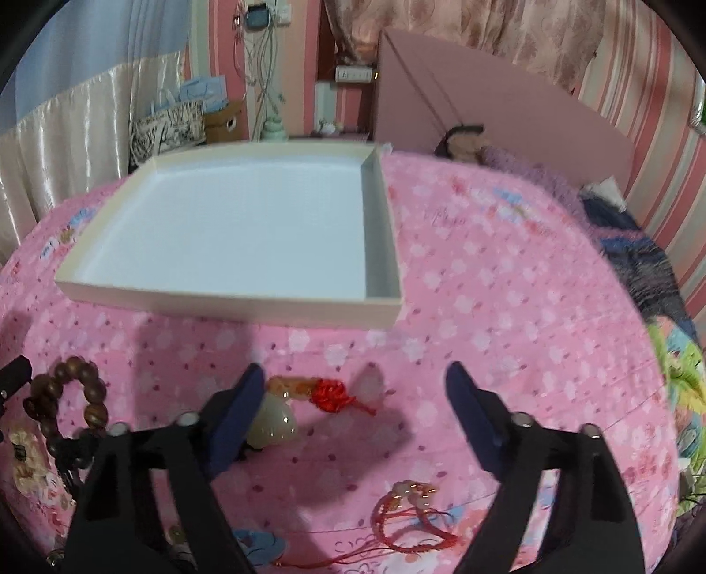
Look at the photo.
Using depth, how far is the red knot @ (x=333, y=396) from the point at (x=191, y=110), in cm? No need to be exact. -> 86 cm
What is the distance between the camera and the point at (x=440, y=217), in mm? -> 264 mm
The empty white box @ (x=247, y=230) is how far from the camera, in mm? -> 240 mm
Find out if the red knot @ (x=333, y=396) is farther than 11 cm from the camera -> yes
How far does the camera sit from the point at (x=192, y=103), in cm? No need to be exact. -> 56 cm
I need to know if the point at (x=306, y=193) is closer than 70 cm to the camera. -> yes
